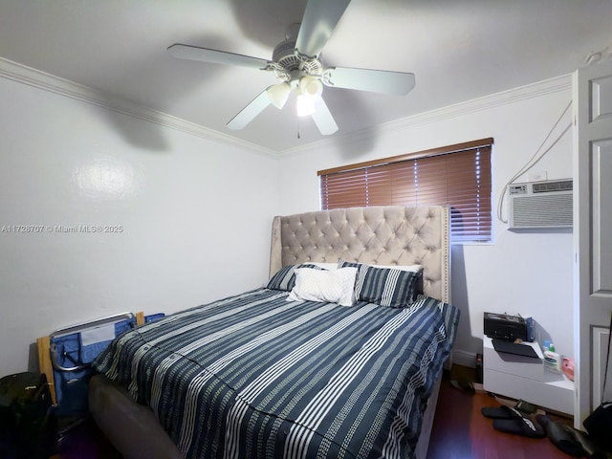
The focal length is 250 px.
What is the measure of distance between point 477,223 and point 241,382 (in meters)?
2.20

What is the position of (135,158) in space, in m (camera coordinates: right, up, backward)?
(-1.40, 0.59, -2.07)

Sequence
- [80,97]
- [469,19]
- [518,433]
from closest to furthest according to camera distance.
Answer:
[469,19], [518,433], [80,97]

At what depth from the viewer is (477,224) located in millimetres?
2174

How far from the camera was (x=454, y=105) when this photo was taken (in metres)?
2.18

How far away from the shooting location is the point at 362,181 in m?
2.79

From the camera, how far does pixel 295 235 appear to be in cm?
303

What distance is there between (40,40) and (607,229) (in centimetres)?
323

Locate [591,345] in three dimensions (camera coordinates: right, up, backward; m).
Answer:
(1.59, -0.65, -1.40)

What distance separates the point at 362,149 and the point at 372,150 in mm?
110

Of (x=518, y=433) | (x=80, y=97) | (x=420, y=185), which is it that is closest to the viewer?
(x=518, y=433)

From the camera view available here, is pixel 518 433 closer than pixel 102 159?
Yes

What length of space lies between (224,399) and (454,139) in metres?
2.53

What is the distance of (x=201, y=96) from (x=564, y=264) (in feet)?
9.78

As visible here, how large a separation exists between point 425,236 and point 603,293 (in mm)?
1073

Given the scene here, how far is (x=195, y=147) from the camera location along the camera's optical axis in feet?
8.13

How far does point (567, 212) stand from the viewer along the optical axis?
5.78 ft

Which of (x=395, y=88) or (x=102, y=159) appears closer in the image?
(x=395, y=88)

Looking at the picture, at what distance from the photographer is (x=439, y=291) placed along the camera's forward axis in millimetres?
2137

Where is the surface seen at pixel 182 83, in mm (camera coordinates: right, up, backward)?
(-876, 1032, -1782)

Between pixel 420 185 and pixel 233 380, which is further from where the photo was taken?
pixel 420 185

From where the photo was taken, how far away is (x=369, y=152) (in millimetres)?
2689

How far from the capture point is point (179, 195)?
234 cm
